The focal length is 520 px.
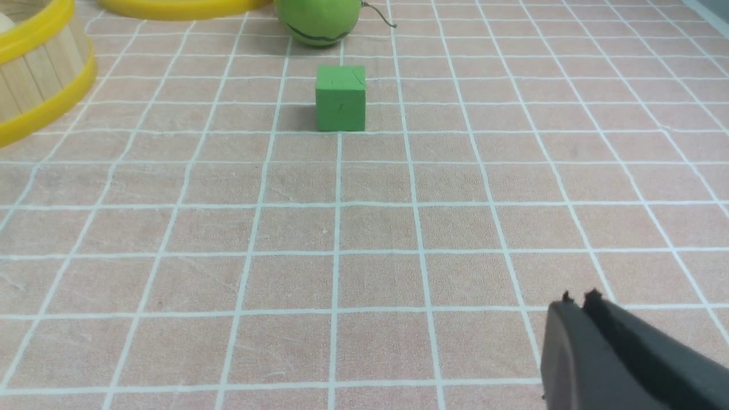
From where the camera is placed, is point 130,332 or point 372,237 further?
point 372,237

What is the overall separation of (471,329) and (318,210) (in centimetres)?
11.8

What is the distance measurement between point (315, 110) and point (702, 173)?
276 millimetres

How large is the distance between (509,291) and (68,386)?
0.21 meters

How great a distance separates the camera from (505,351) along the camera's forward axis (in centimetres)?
24.7

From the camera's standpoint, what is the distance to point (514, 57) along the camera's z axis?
1.544ft

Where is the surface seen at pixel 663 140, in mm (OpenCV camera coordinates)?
(209, -53, 376)

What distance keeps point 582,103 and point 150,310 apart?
34.5 centimetres

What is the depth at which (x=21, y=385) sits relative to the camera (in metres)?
0.23

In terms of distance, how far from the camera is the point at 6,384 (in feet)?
0.76

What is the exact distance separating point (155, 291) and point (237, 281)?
4.1cm

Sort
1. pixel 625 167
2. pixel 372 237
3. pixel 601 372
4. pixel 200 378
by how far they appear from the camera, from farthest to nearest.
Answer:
1. pixel 625 167
2. pixel 372 237
3. pixel 200 378
4. pixel 601 372

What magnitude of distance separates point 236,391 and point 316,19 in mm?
322

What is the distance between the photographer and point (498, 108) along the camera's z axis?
0.41 metres

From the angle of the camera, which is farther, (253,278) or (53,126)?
(53,126)

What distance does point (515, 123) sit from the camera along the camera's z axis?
39.0cm

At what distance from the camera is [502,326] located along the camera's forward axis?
0.845ft

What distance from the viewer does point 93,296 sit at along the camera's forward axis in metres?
0.27

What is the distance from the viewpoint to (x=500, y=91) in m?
0.42

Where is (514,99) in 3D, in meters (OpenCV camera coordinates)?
(0.112, -0.093, 0.416)

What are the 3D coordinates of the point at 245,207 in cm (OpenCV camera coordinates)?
(-7.9, -0.4, 31.7)

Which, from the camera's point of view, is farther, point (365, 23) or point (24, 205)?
point (365, 23)

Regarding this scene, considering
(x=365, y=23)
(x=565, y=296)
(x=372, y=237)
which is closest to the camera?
(x=565, y=296)
